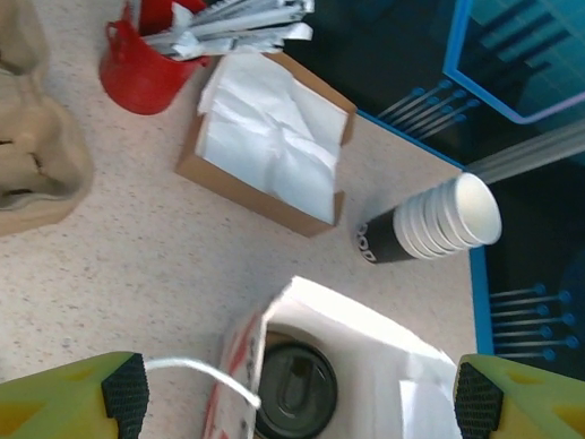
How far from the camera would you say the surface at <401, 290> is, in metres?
0.691 metres.
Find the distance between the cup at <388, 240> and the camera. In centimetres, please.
59.3 centimetres.
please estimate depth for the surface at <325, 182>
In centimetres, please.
59.1 centimetres.
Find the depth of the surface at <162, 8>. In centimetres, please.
46.9 centimetres.
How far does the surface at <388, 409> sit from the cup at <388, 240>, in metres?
0.318 metres.
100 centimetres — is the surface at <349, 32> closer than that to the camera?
Yes.
